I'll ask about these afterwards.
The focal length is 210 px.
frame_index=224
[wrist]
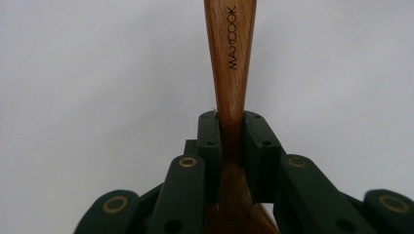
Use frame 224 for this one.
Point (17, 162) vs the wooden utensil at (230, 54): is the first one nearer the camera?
no

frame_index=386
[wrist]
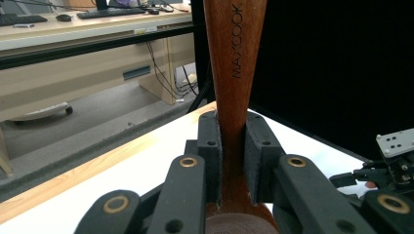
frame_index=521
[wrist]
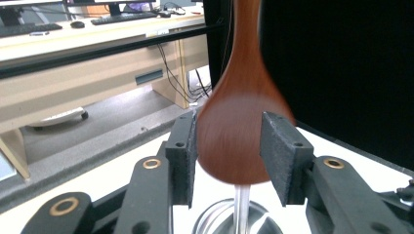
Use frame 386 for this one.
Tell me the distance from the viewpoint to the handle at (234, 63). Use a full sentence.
The handle at (234, 63) has a depth from the camera of 79 mm.

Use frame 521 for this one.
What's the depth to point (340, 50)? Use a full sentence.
Point (340, 50) sits 1053 mm from the camera.

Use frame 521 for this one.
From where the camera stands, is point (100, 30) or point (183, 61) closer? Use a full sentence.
Between point (100, 30) and point (183, 61), the one closer to the camera is point (100, 30).

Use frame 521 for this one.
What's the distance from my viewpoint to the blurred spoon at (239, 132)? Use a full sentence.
From where the picture was taken, the blurred spoon at (239, 132) is about 176 mm away.

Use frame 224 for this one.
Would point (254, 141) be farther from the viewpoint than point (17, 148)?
no

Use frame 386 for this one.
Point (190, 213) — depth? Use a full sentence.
Seen from the camera, point (190, 213) lies at a depth of 50 mm.

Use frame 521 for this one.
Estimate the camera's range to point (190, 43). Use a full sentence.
Point (190, 43) lies at roughly 1583 mm from the camera.

